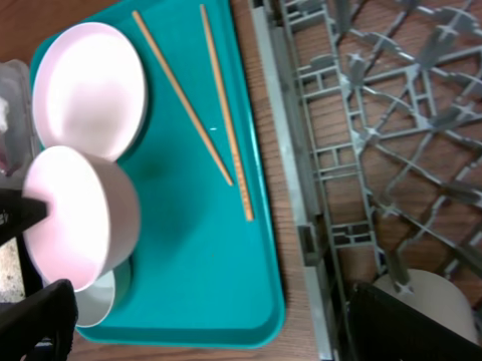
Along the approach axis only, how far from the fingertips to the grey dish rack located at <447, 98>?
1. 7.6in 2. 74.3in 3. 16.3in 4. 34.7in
1
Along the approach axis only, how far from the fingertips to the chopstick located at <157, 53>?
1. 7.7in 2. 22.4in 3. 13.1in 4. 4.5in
3
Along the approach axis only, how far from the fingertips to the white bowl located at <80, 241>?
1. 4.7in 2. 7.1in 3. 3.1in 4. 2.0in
2
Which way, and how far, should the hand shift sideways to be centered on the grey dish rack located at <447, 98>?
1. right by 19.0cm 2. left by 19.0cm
1
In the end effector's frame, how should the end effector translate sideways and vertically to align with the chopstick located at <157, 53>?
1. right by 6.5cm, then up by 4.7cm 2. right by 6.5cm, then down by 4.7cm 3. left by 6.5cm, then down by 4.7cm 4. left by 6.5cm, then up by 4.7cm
4
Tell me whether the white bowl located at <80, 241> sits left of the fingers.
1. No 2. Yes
2
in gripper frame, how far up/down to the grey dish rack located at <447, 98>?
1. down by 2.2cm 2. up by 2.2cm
2
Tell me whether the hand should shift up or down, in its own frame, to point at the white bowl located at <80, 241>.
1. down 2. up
1
